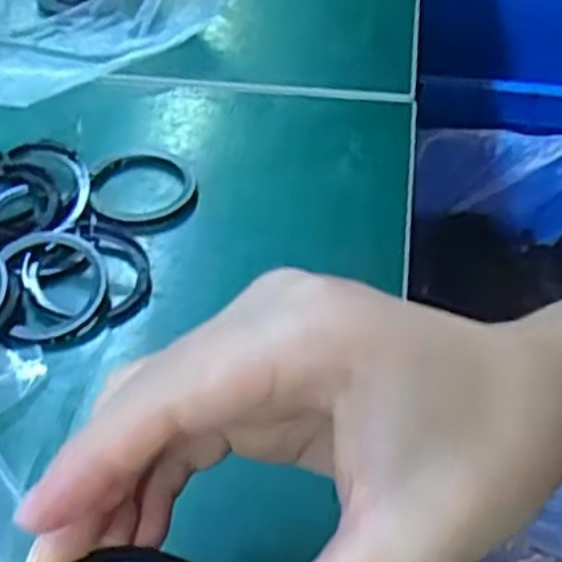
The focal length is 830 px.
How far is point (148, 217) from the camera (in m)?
0.365
